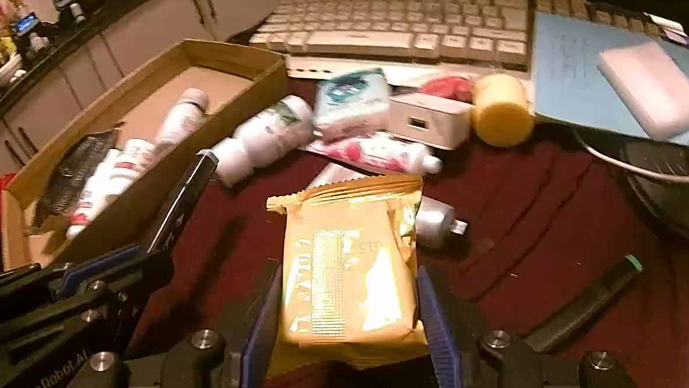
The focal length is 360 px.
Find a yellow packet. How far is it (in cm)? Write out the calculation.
Position in the image: (349, 245)
Edges: (283, 263), (415, 259)
Size in the image = √((415 − 283)² + (263 − 259)²) = 132 px
Actual size ≈ 4.4 cm
Distance from the camera = focal length × actual size / size in the image = 360 × 4.4 / 132 = 12.0 cm
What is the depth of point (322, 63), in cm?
33.5
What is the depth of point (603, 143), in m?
0.205
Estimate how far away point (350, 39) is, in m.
0.319
